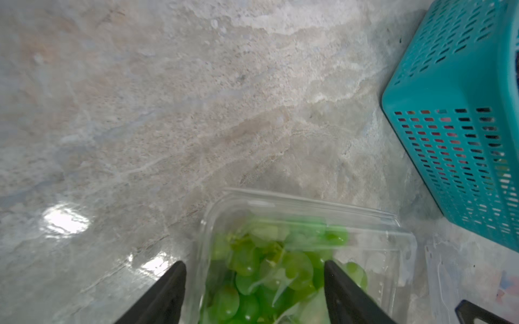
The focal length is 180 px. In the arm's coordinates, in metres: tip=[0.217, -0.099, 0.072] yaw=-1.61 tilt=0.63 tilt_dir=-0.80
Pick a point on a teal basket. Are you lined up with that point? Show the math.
Teal basket: pixel (451, 96)
Spot straight below the gripper: (222, 229)
Error right in the image ~ 0.182 m
Error up in the image ~ 0.104 m
Image right, in the arm's axes = (cos(yaw), sin(yaw)) = (cos(-1.61), sin(-1.61)) = (-0.039, -0.999)
Image up, in the arm's axes = (-sin(yaw), cos(yaw)) = (0.999, -0.039)
Move = error right * image right + error up * image up = 0.182 * (-0.039, -0.999) + 0.104 * (0.999, -0.039) = (0.097, -0.186) m
Goal = tip + move = (0.217, -0.099) + (0.097, -0.186) = (0.314, -0.285) m
Length of the move = sqrt(0.097**2 + (-0.186)**2) = 0.210 m
Lined up (within 0.02 m)? 0.210 >= 0.02, so no
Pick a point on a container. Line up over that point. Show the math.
Container: pixel (381, 245)
Spot straight below the gripper: (222, 229)
Error right in the image ~ 0.217 m
Error up in the image ~ -0.056 m
Image right, in the arm's axes = (cos(yaw), sin(yaw)) = (cos(-1.61), sin(-1.61)) = (-0.039, -0.999)
Image up, in the arm's axes = (-sin(yaw), cos(yaw)) = (0.999, -0.039)
Move = error right * image right + error up * image up = 0.217 * (-0.039, -0.999) + (-0.056) * (0.999, -0.039) = (-0.064, -0.215) m
Goal = tip + move = (0.217, -0.099) + (-0.064, -0.215) = (0.153, -0.314) m
Length of the move = sqrt((-0.064)**2 + (-0.215)**2) = 0.224 m
Lined up before moving (within 0.02 m)? 0.224 >= 0.02, so no
